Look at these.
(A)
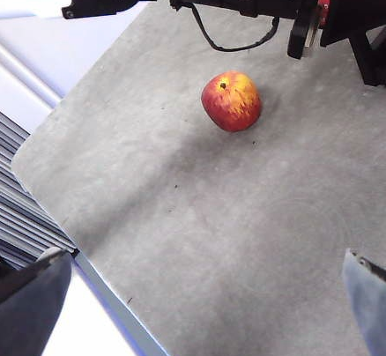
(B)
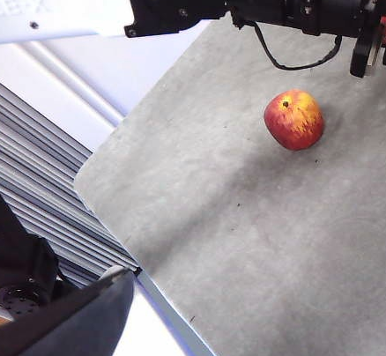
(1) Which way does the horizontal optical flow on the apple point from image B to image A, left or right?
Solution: Left.
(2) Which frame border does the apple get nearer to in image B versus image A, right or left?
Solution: Right.
